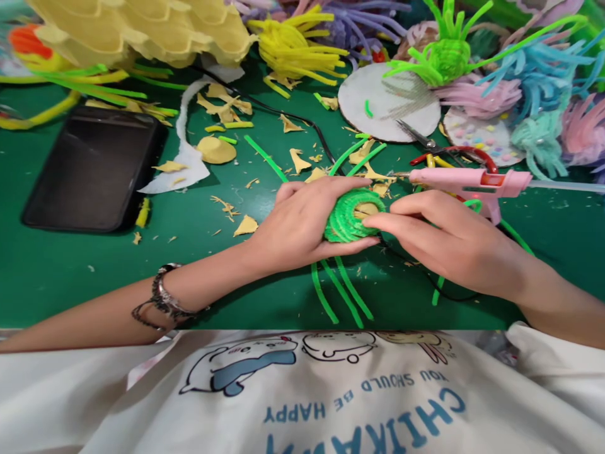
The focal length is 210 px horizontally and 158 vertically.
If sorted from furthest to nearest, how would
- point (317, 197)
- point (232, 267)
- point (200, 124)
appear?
point (200, 124) > point (232, 267) > point (317, 197)

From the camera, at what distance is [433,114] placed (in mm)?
253

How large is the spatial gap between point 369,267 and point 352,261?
21 millimetres

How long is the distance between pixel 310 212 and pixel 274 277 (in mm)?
118

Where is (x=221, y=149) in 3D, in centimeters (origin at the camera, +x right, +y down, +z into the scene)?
(-8.3, -11.0, 23.9)

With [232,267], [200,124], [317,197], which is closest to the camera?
[317,197]

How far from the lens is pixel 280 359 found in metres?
0.16

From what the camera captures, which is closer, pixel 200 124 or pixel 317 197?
pixel 317 197

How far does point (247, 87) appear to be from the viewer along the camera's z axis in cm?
27.2

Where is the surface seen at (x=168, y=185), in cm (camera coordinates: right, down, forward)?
(-13.5, -5.7, 24.4)

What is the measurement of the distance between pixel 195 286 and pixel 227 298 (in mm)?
58

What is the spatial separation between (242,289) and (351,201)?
164mm

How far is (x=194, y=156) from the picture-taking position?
244mm

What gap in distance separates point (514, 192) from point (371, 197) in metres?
0.14

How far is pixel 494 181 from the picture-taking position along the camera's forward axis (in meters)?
0.16

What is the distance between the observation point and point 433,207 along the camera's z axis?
0.10m

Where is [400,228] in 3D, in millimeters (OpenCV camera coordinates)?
(56, 1, 110)

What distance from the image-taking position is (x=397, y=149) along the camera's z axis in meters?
0.25

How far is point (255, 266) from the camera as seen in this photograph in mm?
169

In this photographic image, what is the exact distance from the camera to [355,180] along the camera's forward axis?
0.465ft

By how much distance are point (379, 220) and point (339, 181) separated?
0.153 feet

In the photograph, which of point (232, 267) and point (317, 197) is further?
point (232, 267)
